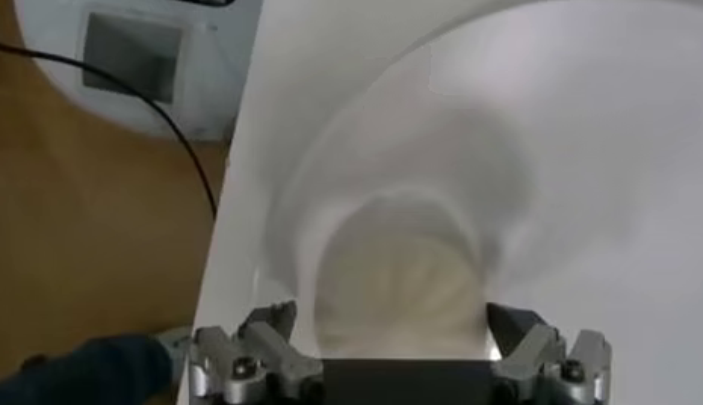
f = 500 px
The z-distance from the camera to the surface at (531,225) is 24 centimetres.
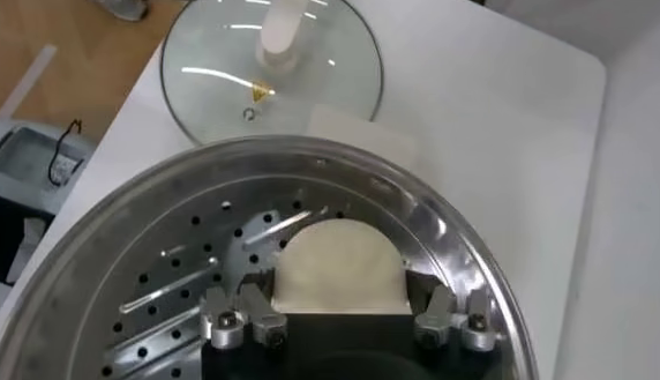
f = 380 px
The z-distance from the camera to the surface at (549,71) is 55 centimetres.
